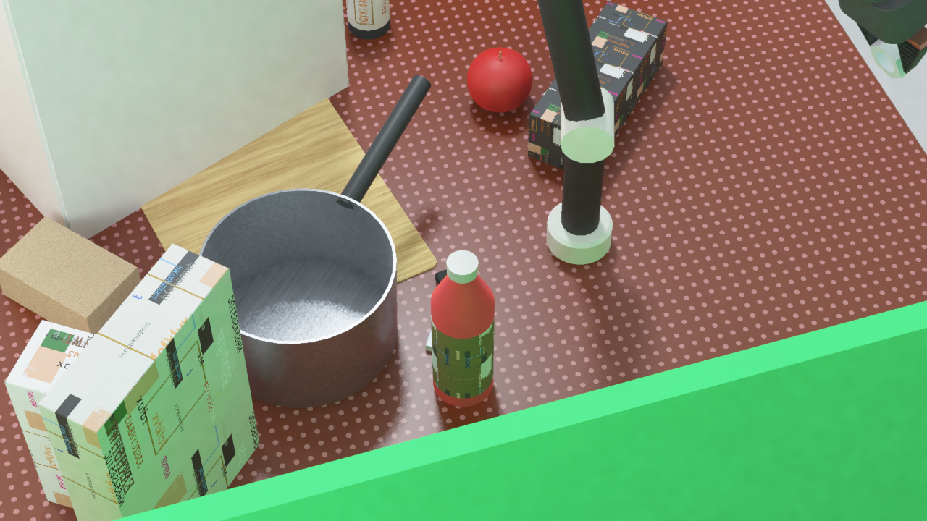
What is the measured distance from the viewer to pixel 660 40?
6.667 feet

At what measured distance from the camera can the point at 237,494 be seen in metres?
1.054

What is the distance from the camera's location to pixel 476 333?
1.681m

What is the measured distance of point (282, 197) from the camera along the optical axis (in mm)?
1807

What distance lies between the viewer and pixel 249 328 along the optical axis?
1828 mm

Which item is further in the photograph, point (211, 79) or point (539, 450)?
point (211, 79)

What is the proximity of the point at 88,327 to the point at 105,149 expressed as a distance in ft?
0.636

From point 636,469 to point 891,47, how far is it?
0.671 meters

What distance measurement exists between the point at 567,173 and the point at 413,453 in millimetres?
776

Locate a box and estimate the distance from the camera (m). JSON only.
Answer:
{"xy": [66, 277], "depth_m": 1.813}

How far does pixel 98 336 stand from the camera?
1.477m

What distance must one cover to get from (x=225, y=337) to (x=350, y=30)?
0.650 m

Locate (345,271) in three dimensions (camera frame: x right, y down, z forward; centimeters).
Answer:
(-12.8, 1.2, 187.6)

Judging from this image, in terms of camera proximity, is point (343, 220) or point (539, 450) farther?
point (343, 220)

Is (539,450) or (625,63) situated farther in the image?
(625,63)

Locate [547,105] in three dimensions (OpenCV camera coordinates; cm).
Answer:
(9.4, -17.4, 194.2)

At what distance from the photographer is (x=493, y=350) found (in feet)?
5.712

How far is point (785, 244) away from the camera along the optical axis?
6.254ft
